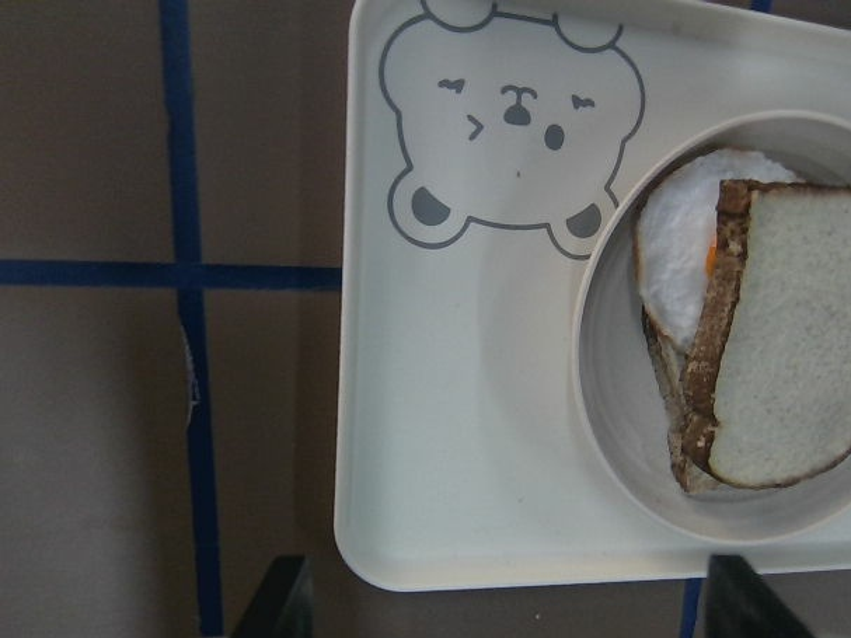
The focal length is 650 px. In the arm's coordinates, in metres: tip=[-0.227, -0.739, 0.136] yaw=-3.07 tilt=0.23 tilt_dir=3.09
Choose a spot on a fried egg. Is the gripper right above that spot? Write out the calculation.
Fried egg: at (677, 220)
Spot straight below the gripper: (416, 431)
Gap right in the picture ~ 0.105 m
Gap up in the picture ~ 0.088 m
Picture right, in the arm's axes = (cos(yaw), sin(yaw)) = (cos(-3.07), sin(-3.07)) = (-0.997, -0.072)
Picture up, in the arm's axes = (-sin(yaw), cos(yaw)) = (0.072, -0.997)
Move = gap right * picture right + gap up * picture up = 0.105 * (-0.997, -0.072) + 0.088 * (0.072, -0.997) = (-0.098, -0.095) m
New position = tip + move = (-0.227, -0.739) + (-0.098, -0.095) = (-0.325, -0.834) m
Length of the move = sqrt((-0.098)**2 + (-0.095)**2) = 0.136 m
Lined up (within 0.02 m)? 0.136 >= 0.02, so no
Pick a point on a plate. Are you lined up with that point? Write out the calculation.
Plate: at (823, 147)
Spot straight below the gripper: (416, 431)
Gap right in the picture ~ 0.174 m
Gap up in the picture ~ 0.118 m
Picture right, in the arm's axes = (cos(yaw), sin(yaw)) = (cos(-3.07), sin(-3.07)) = (-0.997, -0.072)
Picture up, in the arm's axes = (-sin(yaw), cos(yaw)) = (0.072, -0.997)
Move = gap right * picture right + gap up * picture up = 0.174 * (-0.997, -0.072) + 0.118 * (0.072, -0.997) = (-0.165, -0.130) m
New position = tip + move = (-0.227, -0.739) + (-0.165, -0.130) = (-0.392, -0.869) m
Length of the move = sqrt((-0.165)**2 + (-0.130)**2) = 0.210 m
Lined up (within 0.02 m)? 0.210 >= 0.02, so no
